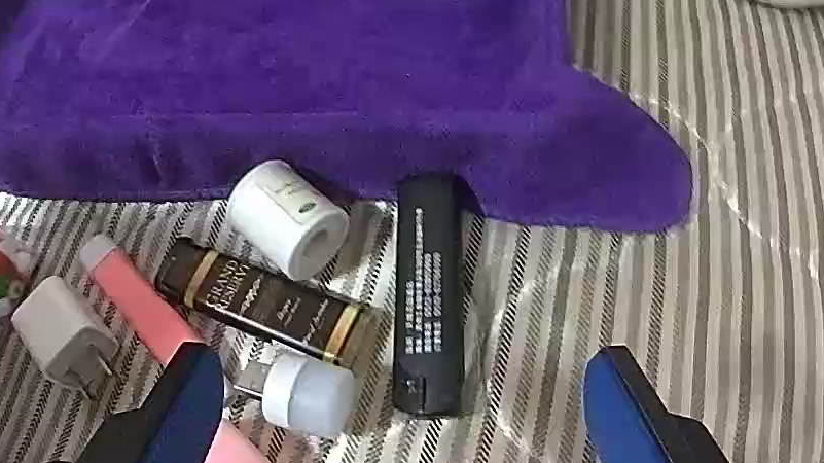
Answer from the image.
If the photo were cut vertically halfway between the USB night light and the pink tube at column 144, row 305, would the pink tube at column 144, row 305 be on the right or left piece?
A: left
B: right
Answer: A
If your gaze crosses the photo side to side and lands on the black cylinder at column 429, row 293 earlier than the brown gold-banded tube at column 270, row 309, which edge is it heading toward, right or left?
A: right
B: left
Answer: B
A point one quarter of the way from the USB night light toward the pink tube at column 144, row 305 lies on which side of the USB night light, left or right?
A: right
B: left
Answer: B
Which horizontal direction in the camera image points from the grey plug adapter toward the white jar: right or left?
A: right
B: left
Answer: A
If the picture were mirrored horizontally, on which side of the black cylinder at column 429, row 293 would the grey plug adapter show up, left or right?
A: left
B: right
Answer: B
